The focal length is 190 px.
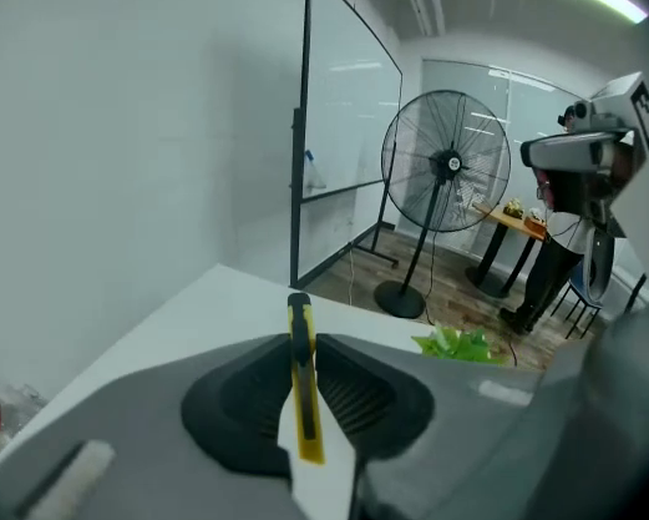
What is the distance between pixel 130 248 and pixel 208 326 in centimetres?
50.0

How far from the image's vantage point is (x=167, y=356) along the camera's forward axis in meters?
0.221

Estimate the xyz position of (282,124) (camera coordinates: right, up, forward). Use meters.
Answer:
(-0.194, 0.665, 0.762)

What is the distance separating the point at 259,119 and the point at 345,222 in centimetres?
124.0

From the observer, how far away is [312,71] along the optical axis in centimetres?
44.0

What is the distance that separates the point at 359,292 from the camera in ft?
4.977

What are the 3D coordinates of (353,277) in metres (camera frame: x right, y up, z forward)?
(0.255, -0.156, 1.677)

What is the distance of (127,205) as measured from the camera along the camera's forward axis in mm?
386

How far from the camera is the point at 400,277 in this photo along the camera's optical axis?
1.767 metres

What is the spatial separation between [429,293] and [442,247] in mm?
1192

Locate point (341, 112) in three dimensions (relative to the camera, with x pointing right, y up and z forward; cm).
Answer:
(9.0, 61.6, 65.8)

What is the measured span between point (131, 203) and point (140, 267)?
0.233 metres

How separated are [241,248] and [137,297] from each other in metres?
0.508

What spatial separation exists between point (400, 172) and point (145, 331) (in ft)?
4.070

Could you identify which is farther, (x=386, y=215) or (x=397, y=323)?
(x=386, y=215)

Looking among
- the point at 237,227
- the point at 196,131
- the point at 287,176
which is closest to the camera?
the point at 196,131

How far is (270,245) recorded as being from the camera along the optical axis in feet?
3.424

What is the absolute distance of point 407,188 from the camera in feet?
3.340

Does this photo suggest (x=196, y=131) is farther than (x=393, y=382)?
Yes

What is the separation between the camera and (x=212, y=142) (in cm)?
54.3

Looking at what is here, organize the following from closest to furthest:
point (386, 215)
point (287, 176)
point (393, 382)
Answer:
point (393, 382) → point (287, 176) → point (386, 215)

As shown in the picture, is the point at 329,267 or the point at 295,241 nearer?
the point at 295,241

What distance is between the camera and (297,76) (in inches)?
27.05
